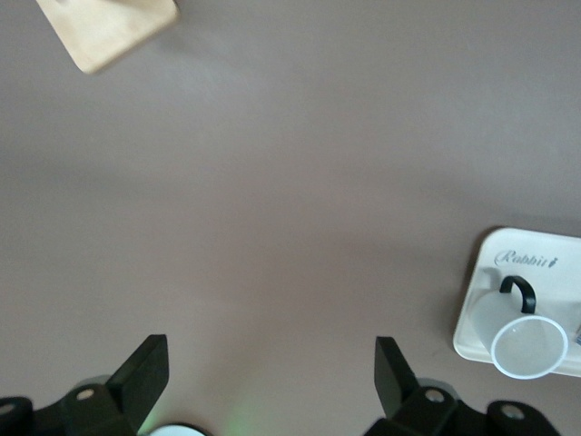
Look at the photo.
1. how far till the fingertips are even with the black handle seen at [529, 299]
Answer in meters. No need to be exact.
The remaining forward travel before the fingers are even with the black handle seen at [529, 299] is 0.28 meters.
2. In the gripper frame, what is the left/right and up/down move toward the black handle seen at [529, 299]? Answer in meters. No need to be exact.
The alignment correction needed for the black handle seen at [529, 299] in the tool frame is 0.31 meters right and 0.06 meters down.
